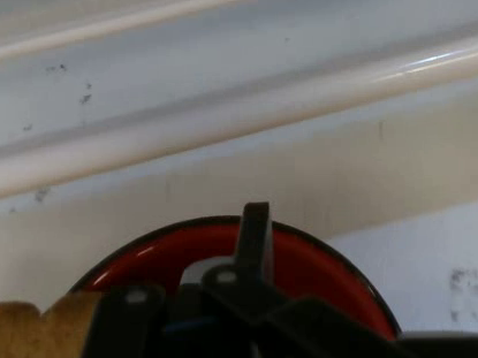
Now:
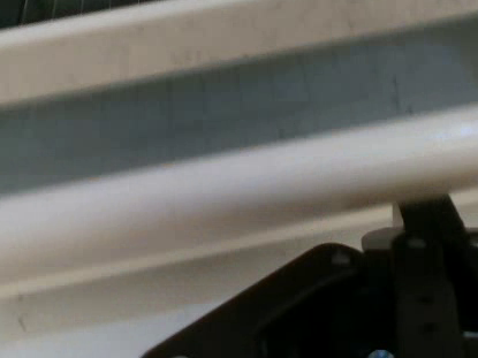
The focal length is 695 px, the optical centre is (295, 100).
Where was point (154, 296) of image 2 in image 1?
out of view
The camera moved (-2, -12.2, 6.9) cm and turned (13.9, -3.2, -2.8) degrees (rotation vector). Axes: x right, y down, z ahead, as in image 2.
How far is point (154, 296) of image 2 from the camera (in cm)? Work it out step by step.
Same point in image 1: out of view, so can't triangulate
Depth by eye ≈ 43.2 cm
